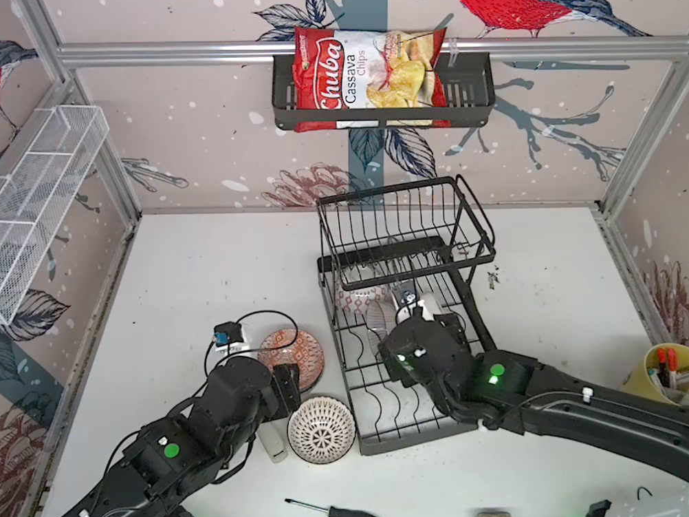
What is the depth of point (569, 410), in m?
0.501
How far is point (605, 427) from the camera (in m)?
0.481
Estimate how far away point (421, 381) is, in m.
0.598
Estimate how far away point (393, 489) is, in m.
0.834
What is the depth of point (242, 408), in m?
0.571
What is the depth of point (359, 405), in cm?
91.3
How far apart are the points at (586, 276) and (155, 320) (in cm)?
93.3
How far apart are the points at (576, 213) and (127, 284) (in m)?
1.072
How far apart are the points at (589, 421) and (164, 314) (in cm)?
83.9
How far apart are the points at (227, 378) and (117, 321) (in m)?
0.590
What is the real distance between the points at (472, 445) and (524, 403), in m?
0.399
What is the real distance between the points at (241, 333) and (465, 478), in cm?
45.5
